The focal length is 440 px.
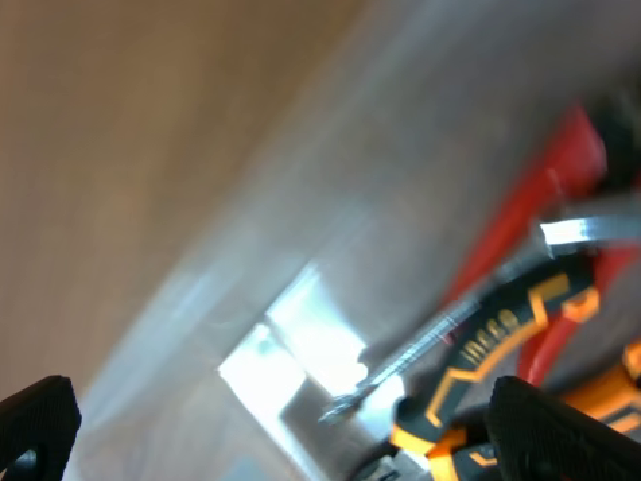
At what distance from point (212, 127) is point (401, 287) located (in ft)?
0.398

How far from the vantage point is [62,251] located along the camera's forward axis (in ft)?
0.884

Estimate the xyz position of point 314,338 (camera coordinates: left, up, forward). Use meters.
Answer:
(0.003, -0.048, 0.215)

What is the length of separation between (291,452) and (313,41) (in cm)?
20.4

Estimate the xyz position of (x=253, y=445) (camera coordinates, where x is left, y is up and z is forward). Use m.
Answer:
(0.037, -0.113, 0.238)

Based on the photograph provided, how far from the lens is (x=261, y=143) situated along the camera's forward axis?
0.210 m

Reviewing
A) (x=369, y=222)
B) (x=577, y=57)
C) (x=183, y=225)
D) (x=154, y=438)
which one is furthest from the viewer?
(x=154, y=438)

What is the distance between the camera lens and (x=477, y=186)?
0.589 feet

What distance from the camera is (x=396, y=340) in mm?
200

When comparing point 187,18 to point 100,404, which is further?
point 100,404

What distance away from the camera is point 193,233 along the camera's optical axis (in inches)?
9.11

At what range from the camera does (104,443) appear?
28.3 cm

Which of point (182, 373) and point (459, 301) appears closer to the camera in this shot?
point (459, 301)

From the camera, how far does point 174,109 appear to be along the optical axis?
0.224m

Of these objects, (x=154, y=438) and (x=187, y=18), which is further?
(x=154, y=438)

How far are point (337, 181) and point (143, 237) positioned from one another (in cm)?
12.0

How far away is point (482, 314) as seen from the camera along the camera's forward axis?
172 mm

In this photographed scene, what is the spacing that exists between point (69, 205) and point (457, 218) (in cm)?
22.7

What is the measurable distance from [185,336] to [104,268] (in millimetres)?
68

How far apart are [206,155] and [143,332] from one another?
11.5 centimetres

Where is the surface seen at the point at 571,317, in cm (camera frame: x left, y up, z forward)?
(-9.0, -2.8, 16.3)

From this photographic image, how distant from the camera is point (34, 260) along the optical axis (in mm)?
281

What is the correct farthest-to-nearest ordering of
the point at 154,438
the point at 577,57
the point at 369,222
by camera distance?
the point at 154,438 > the point at 369,222 > the point at 577,57
